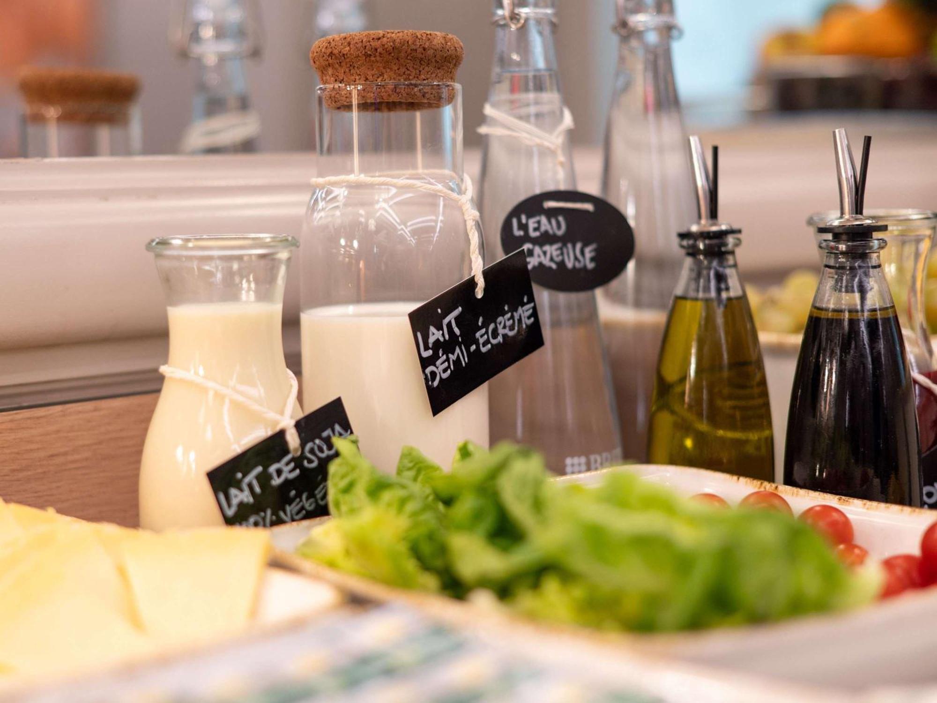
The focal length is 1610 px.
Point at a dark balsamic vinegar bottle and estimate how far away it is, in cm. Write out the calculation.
Location: (854, 365)
Endpoints: (843, 129), (857, 495)
Size in pixels = √((857 - 843)² + (495 - 129)²) = 366 px
Actual size ≈ 20.7 cm
Distance = focal length × actual size / size in pixels = 1610 × 20.7 / 366 = 91.1 cm
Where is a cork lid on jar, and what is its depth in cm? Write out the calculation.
Location: (388, 69)
Endpoints: (316, 71), (457, 67)
Size in pixels = √((457 - 316)² + (71 - 67)²) = 141 px
Actual size ≈ 8.0 cm
Distance = focal length × actual size / size in pixels = 1610 × 8.0 / 141 = 91.3 cm
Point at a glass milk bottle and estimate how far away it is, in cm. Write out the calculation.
Location: (387, 238)
Endpoints: (387, 32), (387, 470)
Size in pixels = 470 - 32 = 438 px
Actual size ≈ 25.4 cm
Distance = focal length × actual size / size in pixels = 1610 × 25.4 / 438 = 93.4 cm
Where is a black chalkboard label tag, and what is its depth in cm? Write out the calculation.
Location: (475, 330)
Endpoints: (426, 393), (529, 273)
Size in pixels = √((529 - 426)² + (393 - 273)²) = 158 px
Actual size ≈ 9.2 cm
Distance = focal length × actual size / size in pixels = 1610 × 9.2 / 158 = 93.7 cm
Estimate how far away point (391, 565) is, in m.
0.732
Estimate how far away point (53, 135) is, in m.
1.200
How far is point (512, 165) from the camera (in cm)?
106.4
